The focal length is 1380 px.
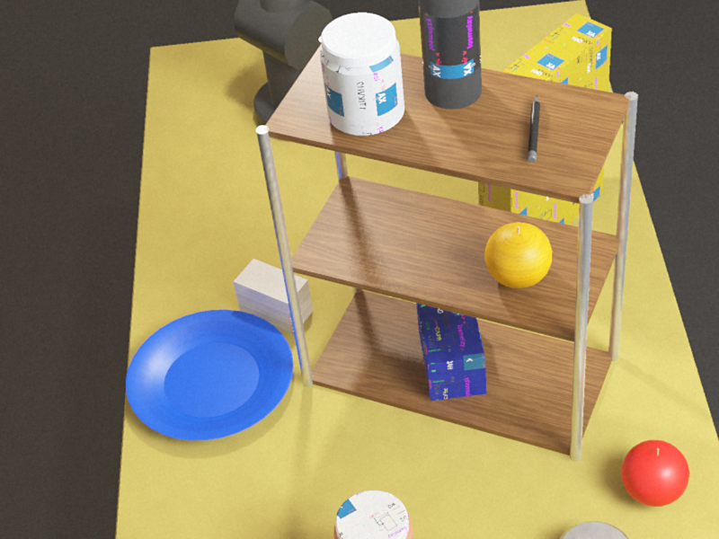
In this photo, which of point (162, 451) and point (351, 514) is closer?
point (351, 514)

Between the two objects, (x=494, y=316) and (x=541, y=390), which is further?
(x=541, y=390)

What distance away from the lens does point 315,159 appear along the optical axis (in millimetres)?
2021

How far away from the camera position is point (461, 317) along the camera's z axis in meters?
1.677

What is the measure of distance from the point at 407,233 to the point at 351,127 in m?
0.233

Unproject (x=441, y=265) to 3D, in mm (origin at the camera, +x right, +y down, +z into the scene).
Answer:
(93, -5, 1555)

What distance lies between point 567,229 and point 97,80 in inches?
79.20

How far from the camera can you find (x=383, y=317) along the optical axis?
178.3 centimetres

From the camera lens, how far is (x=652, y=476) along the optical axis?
4.967 feet

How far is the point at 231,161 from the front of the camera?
6.676ft

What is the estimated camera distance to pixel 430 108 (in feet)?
4.692

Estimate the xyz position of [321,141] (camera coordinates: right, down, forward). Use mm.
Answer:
(-39, -131, 1409)

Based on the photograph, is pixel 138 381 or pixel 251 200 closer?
pixel 138 381

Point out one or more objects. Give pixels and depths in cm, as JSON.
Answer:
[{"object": "pen", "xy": [534, 130], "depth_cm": 137.8}, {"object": "block", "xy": [270, 295], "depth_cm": 175.7}]

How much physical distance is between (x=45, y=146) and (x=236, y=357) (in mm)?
1582

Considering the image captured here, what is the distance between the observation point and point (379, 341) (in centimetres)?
175.5

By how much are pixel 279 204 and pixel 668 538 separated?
0.567 m

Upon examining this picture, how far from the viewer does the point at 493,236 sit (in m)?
1.498
